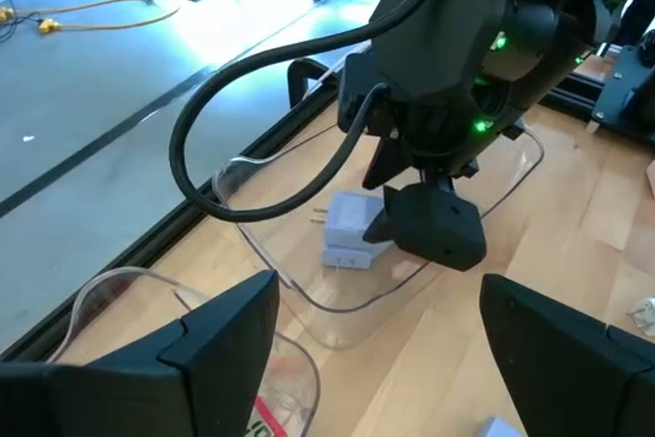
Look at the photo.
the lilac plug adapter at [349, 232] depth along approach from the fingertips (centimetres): 23.4
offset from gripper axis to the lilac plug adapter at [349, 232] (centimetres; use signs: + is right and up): (-0.4, -7.6)
